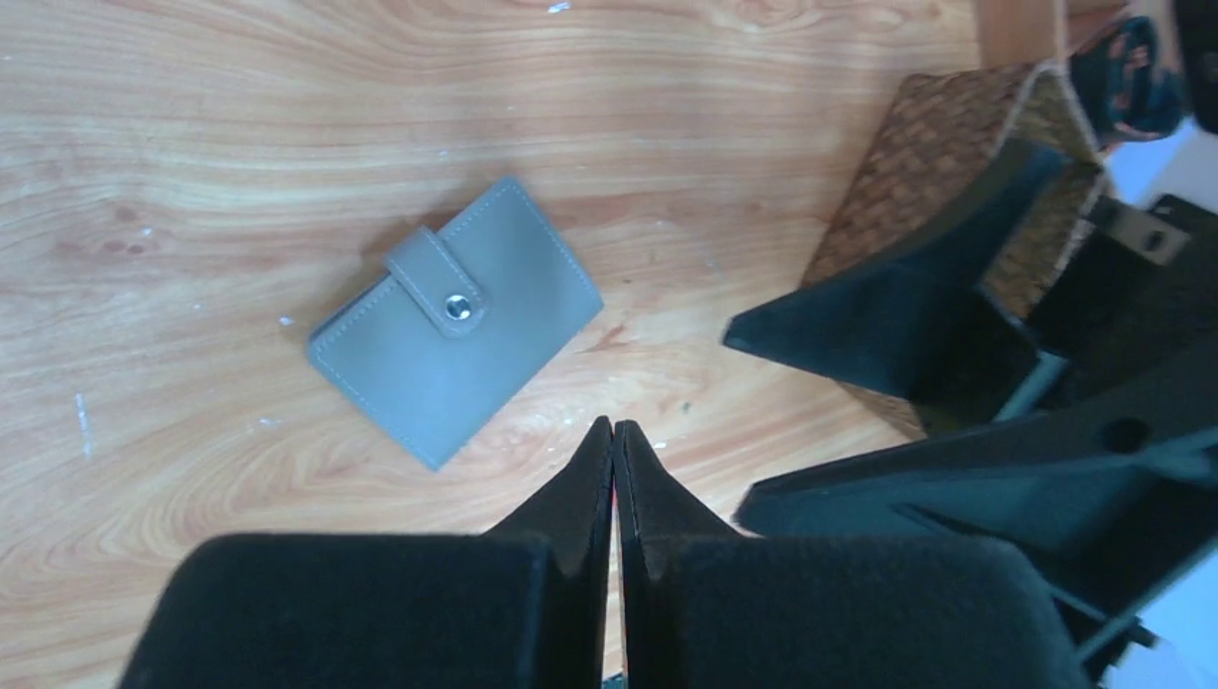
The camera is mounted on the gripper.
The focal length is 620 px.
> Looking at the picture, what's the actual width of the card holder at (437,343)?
Approx. 104 mm.
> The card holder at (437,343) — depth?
Approx. 242 mm.
